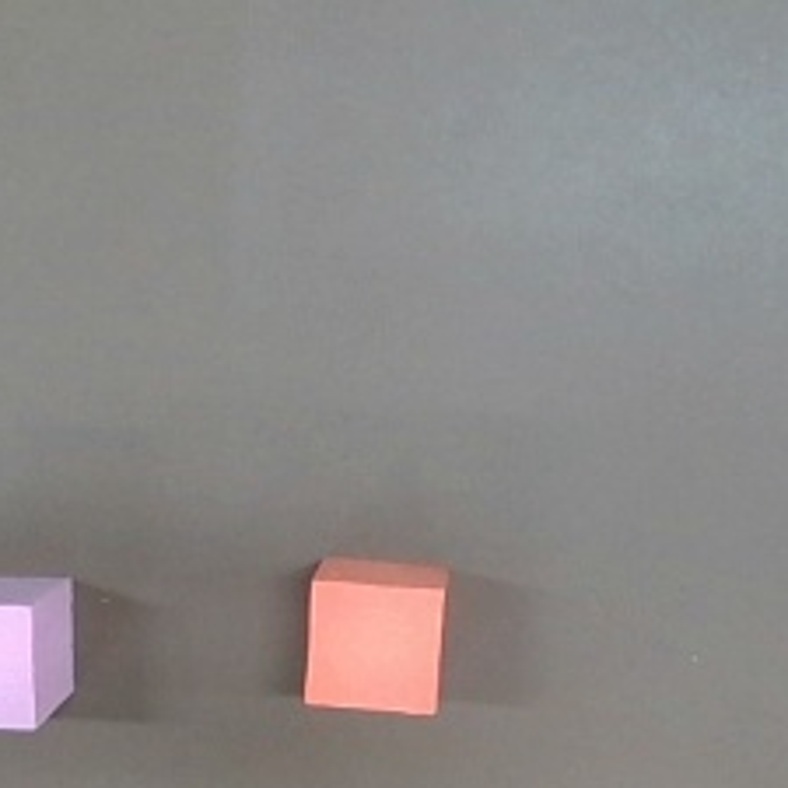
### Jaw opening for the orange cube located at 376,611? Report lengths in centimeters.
6.0 centimetres

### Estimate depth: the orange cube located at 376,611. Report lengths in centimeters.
62.5 centimetres

